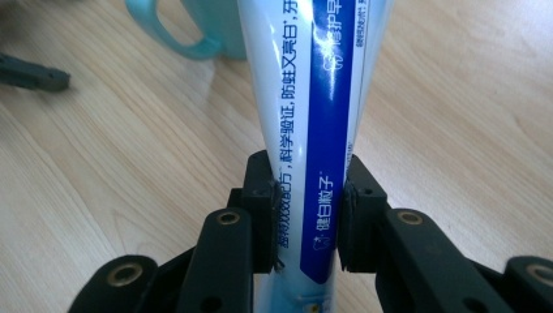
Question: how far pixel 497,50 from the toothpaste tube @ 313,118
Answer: Just about 0.208 metres.

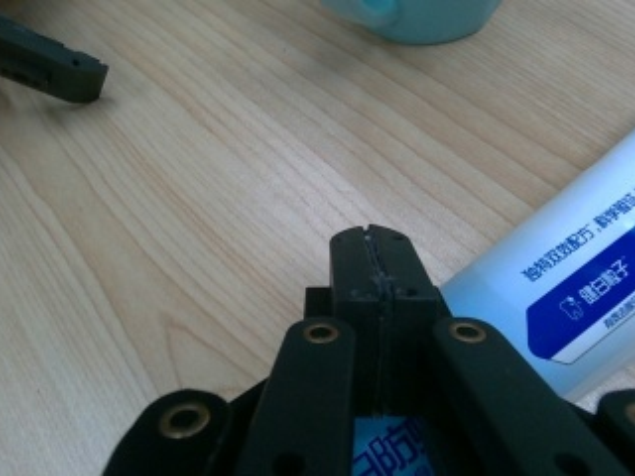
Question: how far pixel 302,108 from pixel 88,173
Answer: Just about 0.091 metres.

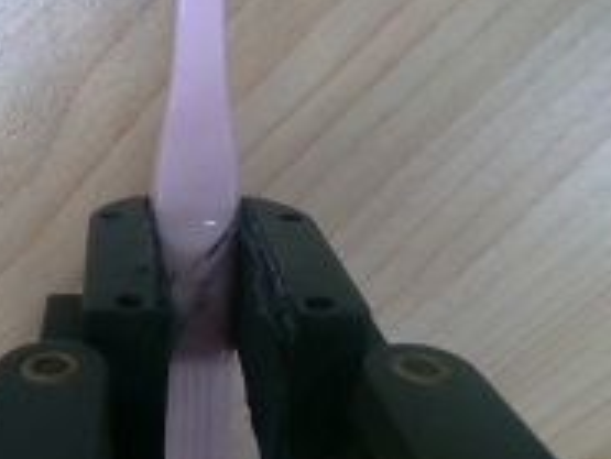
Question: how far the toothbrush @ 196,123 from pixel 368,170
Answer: Just about 0.050 metres.

